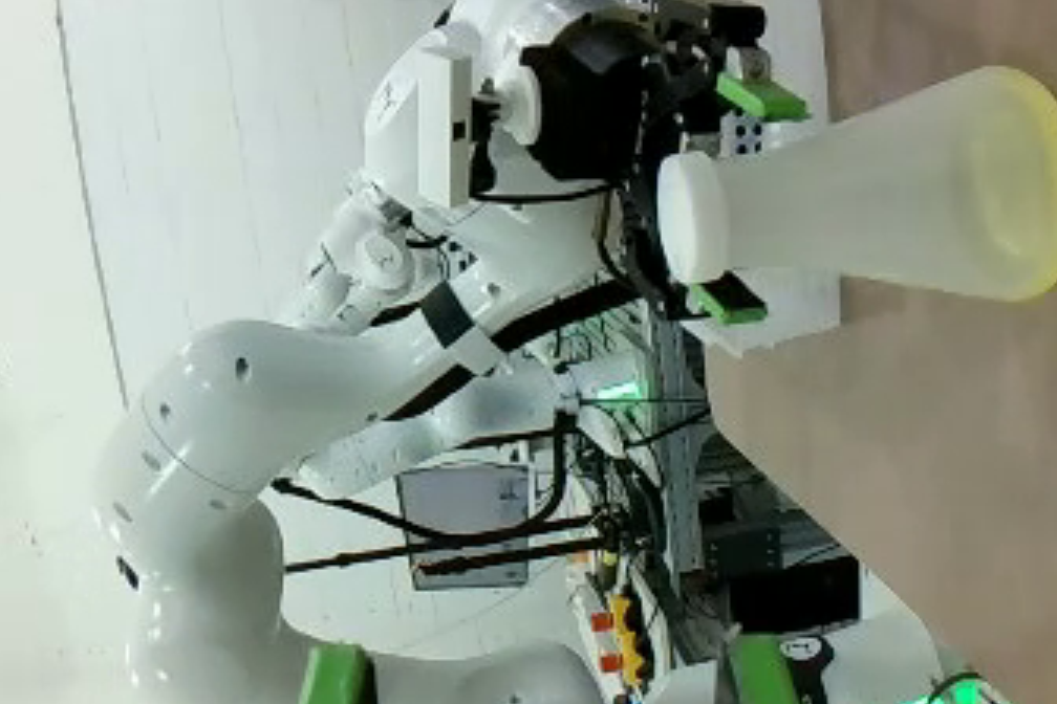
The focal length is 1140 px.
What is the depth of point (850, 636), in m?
0.945
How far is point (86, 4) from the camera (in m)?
4.035
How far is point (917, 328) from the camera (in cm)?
61.2
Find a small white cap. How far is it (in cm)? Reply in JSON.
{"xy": [690, 180], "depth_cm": 45.5}
